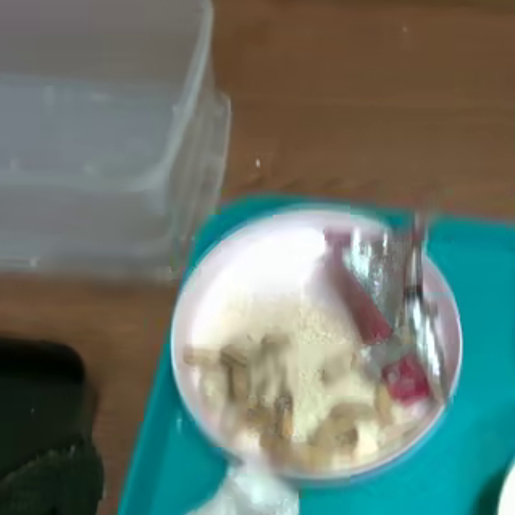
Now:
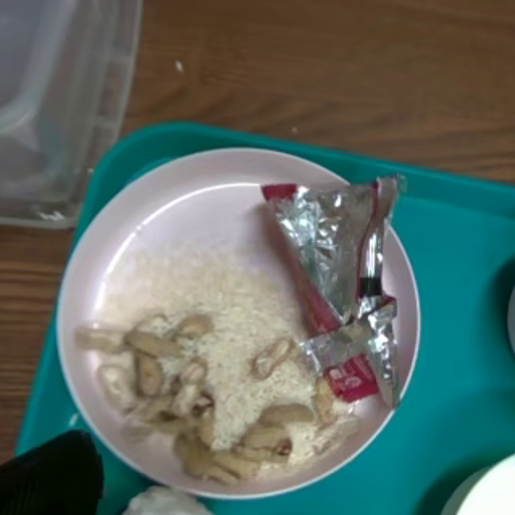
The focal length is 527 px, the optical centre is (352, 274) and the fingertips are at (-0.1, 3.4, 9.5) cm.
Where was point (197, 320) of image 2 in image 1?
[277, 339]
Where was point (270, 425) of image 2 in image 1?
[339, 417]
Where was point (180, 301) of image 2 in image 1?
[262, 325]
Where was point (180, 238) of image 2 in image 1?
[261, 278]
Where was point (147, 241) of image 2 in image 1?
[237, 281]
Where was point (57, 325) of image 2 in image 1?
[170, 344]
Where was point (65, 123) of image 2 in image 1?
[178, 203]
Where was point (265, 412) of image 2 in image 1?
[334, 409]
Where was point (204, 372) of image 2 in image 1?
[283, 378]
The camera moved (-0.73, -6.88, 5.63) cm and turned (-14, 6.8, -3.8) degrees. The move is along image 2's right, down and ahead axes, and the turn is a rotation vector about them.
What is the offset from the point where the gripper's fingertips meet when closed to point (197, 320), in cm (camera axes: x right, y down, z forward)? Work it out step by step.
Match in image 1: (277, 339)
Lens distortion: small
Corrected for the turn = (277, 339) rotated by (14, -6.8, 3.8) degrees = (211, 202)
Shift in y = 202 - 320 = -118 px
Pixels from centre = 202 - 274 = -72 px
Depth = (focal length × move down - pixels from centre × move ahead) / shift = (527 × (-6.88) - (-72) × 5.63) / (-118) = (-3625.76 - (-405.36)) / (-118) = -3220.4 / (-118) = 27.3 cm
Right of the camera = (x - centre x) × depth / focal length = (197 - 352) × 27.3 / 527 = -8.0 cm
Down from the camera = (y - centre y) × depth / focal length = (320 - 274) × 27.3 / 527 = 2.4 cm
From the fingertips = (right, down, depth) - fingertips = (-8.0, 2.4, 27.3) - (-0.1, 3.4, 9.5) = (-7.9, -1.0, 17.8) cm
If I closed now, would that point be between the fingertips? no
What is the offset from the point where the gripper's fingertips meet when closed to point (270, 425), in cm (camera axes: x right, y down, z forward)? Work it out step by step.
Match in image 1: (339, 417)
Lens distortion: small
Corrected for the turn = (339, 417) rotated by (14, -6.8, 3.8) degrees = (272, 282)
Shift in y = 282 - 425 = -143 px
Pixels from centre = 282 - 274 = 8 px
Depth = (focal length × move down - pixels from centre × move ahead) / shift = (527 × (-6.88) - 8 × 5.63) / (-143) = (-3625.76 - 45.04) / (-143) = -3670.8 / (-143) = 25.7 cm
Right of the camera = (x - centre x) × depth / focal length = (270 - 352) × 25.7 / 527 = -4.0 cm
Down from the camera = (y - centre y) × depth / focal length = (425 - 274) × 25.7 / 527 = 7.4 cm
From the fingertips = (right, down, depth) - fingertips = (-4.0, 7.4, 25.7) - (-0.1, 3.4, 9.5) = (-3.9, 4.0, 16.2) cm
If I closed now, would that point be between the fingertips? no
